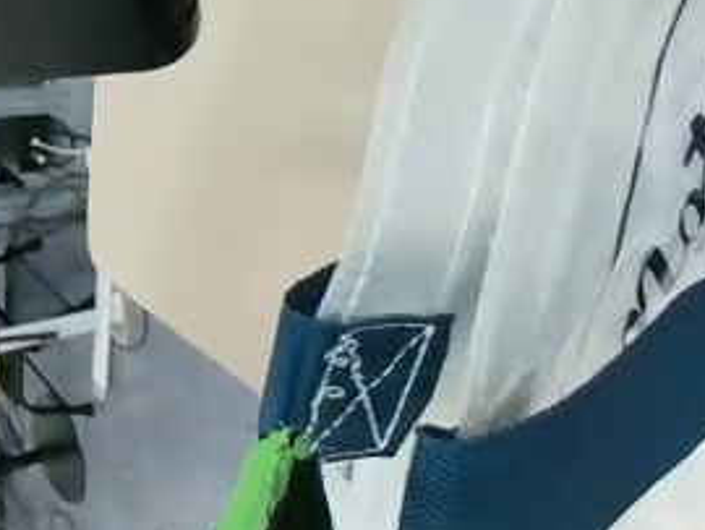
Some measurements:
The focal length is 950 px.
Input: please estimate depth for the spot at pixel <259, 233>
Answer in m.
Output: Somewhere near 0.605m.
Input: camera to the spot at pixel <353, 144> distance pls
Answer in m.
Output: 0.541m.
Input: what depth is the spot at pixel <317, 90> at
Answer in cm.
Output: Depth: 56.1cm.
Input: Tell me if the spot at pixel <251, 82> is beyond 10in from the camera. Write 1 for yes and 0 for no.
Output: 1
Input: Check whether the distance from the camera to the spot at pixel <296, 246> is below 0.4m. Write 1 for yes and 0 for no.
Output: 0
